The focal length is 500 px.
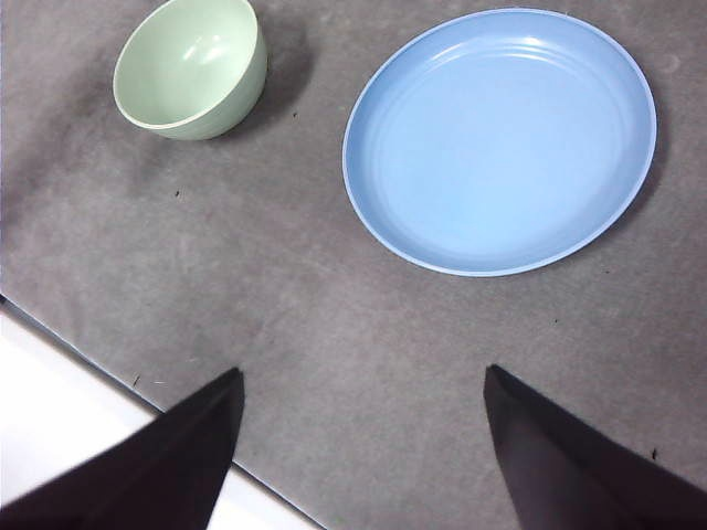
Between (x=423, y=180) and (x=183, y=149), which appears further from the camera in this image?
(x=183, y=149)

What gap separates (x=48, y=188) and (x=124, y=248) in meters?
0.130

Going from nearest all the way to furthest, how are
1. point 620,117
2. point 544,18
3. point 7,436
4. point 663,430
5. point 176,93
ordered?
1. point 663,430
2. point 620,117
3. point 544,18
4. point 7,436
5. point 176,93

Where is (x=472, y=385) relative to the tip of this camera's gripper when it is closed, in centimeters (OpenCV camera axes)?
(6.7, 4.6, 18.4)

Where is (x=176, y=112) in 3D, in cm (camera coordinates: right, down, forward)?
(-16.8, -13.7, 45.1)

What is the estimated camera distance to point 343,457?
1.039 feet

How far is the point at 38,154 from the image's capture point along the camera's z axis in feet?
1.664

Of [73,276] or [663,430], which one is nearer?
[663,430]

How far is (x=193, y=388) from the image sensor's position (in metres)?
0.365

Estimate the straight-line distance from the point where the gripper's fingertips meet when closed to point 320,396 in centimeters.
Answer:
22.1

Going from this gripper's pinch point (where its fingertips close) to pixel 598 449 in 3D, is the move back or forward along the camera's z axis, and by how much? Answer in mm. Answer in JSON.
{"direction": "back", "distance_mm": 42}

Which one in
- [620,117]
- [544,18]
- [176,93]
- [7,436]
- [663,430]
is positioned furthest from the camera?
[176,93]

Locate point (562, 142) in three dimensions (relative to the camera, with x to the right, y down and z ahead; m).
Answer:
(0.134, -0.081, 0.335)

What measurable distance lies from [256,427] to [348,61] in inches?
11.81

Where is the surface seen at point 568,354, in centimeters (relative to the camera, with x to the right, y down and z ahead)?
(12.2, 5.4, 29.6)

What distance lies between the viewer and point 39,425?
396 mm

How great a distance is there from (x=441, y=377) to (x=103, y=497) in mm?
261

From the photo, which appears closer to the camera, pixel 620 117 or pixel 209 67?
pixel 620 117

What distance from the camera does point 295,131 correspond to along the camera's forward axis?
0.414 metres

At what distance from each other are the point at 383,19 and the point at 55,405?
41.4 cm

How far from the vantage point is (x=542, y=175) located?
0.333 m

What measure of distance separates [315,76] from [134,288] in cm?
23.4

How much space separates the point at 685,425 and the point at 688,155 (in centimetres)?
16.4

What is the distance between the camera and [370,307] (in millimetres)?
344

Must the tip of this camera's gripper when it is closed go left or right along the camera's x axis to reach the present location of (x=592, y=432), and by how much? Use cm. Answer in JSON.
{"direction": "right", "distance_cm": 4.0}

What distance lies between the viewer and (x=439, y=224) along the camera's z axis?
0.344 metres

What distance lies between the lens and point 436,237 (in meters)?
0.340
